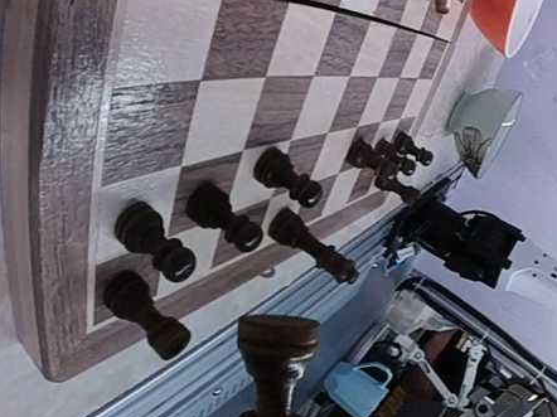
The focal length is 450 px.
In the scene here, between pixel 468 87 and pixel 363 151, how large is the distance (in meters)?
0.328

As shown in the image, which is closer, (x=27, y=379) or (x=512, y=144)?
(x=27, y=379)

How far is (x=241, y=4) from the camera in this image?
122 mm

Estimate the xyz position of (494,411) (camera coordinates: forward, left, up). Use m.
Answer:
(0.848, -0.492, -0.445)

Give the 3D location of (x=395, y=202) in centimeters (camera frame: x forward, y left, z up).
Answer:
(49.3, -13.1, 0.8)

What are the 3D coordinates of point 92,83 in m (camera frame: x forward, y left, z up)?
(0.098, 0.044, 0.031)

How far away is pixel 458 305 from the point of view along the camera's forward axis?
84.5 centimetres

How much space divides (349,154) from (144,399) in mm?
205

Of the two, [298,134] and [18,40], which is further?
[298,134]

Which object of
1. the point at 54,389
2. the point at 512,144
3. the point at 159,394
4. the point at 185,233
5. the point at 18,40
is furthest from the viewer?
the point at 512,144

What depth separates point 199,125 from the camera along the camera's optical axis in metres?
0.138

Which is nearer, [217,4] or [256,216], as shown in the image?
[217,4]

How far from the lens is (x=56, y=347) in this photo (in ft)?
0.451

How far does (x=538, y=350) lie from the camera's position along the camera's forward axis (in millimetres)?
758

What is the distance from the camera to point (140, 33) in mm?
101

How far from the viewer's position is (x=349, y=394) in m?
0.752

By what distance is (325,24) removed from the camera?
16.0 cm

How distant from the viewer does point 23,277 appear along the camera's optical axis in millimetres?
123

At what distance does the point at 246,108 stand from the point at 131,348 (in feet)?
0.491

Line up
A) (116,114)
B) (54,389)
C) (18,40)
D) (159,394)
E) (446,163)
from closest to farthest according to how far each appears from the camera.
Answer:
(18,40)
(116,114)
(54,389)
(159,394)
(446,163)

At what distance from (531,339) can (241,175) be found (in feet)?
2.726

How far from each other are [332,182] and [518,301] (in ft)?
2.315
